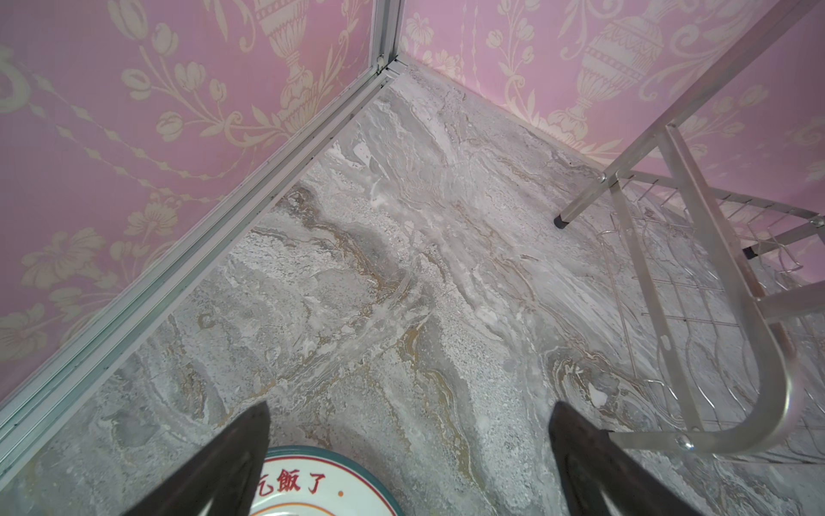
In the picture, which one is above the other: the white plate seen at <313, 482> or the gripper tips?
the gripper tips

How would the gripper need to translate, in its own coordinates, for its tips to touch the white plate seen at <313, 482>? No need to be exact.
left by 7 cm, down by 14 cm and forward by 5 cm

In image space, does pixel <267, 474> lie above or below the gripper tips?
below

